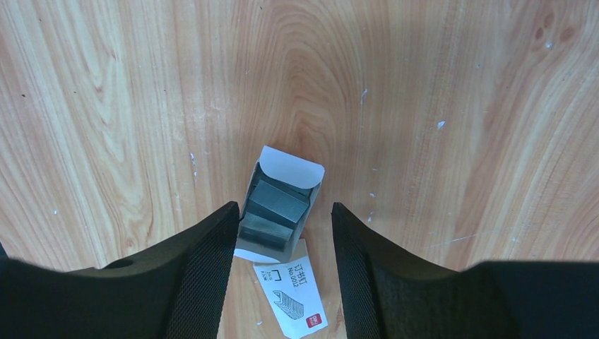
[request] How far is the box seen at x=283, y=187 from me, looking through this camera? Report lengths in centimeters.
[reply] ~13.7 cm
